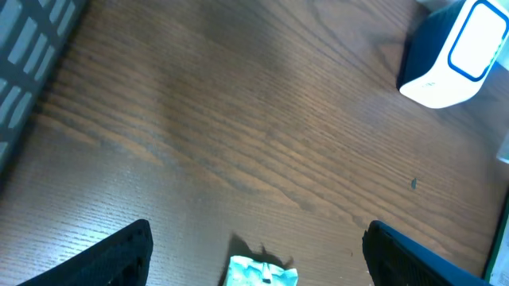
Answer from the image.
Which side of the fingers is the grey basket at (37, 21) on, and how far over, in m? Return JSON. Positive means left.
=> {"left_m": 0.126}
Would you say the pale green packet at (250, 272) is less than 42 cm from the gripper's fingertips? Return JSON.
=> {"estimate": true}
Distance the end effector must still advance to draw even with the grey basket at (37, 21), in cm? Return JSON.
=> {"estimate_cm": 9.4}
